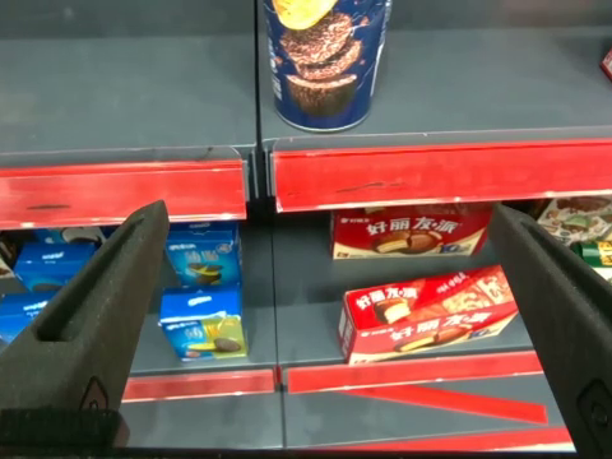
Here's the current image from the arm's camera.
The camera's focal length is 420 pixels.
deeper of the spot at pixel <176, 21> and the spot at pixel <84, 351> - the spot at pixel <176, 21>
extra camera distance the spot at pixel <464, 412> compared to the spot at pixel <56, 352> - 0.677 metres
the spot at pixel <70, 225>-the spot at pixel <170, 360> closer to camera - the spot at pixel <70, 225>
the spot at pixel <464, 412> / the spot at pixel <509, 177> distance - 0.615 metres
